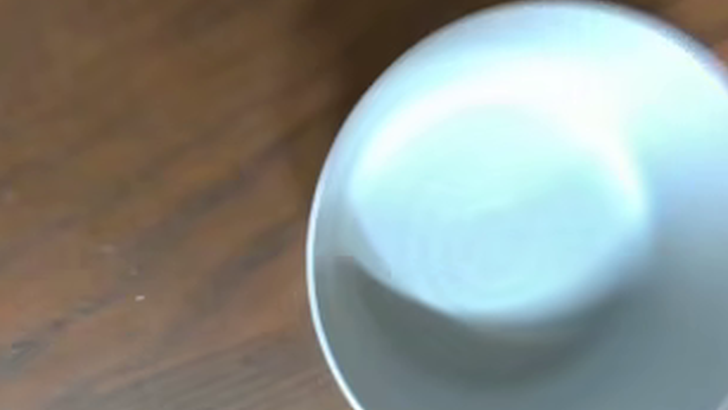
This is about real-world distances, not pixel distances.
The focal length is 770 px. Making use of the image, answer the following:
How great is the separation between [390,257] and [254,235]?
1.57 inches

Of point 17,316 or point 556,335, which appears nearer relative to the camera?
point 17,316

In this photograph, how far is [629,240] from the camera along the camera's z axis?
0.236 metres

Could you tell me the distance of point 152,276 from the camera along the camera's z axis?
217 millimetres

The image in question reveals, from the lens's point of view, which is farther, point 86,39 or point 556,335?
point 556,335

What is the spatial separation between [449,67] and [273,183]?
0.060 m

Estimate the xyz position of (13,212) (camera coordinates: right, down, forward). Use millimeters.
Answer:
(-99, 2, 210)

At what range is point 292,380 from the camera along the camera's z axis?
0.737 ft

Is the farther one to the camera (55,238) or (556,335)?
(556,335)

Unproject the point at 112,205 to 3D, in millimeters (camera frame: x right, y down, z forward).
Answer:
(-72, 0, 214)

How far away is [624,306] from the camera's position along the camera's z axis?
0.761 feet

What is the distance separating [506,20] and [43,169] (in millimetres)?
131

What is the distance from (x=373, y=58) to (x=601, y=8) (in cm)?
6.6

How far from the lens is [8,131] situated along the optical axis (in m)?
0.209

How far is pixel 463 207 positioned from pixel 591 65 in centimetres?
5.3

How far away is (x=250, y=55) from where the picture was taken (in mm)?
220

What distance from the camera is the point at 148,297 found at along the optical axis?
0.217 meters

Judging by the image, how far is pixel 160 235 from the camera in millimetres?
217

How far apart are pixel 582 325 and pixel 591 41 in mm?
85

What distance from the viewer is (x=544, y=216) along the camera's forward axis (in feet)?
0.770

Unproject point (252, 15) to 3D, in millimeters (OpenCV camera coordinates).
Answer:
(-32, -54, 220)
